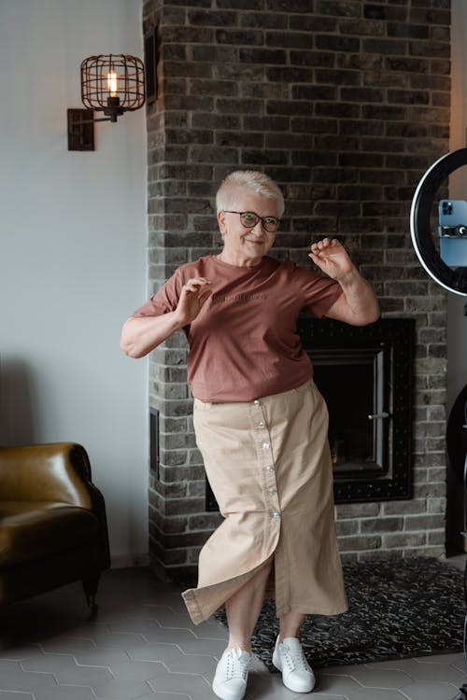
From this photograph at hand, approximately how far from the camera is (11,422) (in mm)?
4703

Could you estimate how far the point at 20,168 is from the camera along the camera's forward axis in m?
4.62

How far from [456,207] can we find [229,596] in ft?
4.62

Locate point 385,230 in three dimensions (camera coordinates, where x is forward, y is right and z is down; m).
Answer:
(4.86, 0.71, -0.56)

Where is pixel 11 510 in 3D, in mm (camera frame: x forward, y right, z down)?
(4051, -859, 620)

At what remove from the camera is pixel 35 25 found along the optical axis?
458 centimetres

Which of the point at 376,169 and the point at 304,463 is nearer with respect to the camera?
the point at 304,463

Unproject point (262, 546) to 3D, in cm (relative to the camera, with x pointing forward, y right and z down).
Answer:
(331, 9, 62)

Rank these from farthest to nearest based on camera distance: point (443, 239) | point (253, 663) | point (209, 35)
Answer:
point (209, 35) → point (253, 663) → point (443, 239)

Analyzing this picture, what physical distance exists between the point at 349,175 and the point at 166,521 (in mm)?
1778

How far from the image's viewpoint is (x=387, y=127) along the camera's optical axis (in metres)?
4.84

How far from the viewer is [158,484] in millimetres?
4742

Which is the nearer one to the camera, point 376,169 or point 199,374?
point 199,374

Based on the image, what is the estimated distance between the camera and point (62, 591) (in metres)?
4.46

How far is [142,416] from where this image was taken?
4.88m

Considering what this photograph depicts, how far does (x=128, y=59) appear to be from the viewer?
4430 millimetres

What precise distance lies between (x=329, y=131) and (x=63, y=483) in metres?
1.97

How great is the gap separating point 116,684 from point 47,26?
281 cm

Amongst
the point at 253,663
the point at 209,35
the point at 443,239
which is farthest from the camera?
the point at 209,35

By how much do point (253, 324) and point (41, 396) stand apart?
5.63ft

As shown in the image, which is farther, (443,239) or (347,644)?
(347,644)

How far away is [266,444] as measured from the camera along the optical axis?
3320 mm

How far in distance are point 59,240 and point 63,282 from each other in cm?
19
